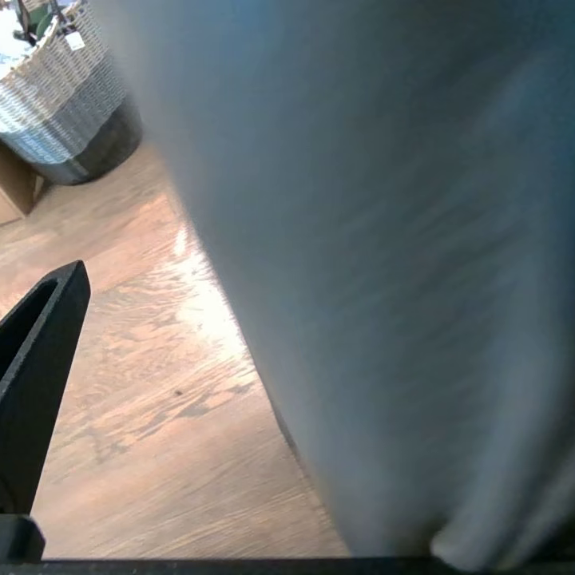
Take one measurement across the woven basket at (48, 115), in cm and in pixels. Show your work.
Physical size ~ 33.9 cm
Edge pixels: (22, 58), (78, 182)
Size in the image = sqrt((78 - 22)**2 + (182 - 58)**2) = 136 px
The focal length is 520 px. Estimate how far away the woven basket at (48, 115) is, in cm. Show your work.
Depth = focal length * physical size / size in the image = 520 * 33.9 / 136 = 129.6 cm
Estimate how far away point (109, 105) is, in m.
1.333
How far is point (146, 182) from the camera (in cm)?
132.8
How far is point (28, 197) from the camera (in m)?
1.402
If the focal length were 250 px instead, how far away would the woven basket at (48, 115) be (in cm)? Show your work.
Depth = focal length * physical size / size in the image = 250 * 33.9 / 136 = 62.3 cm
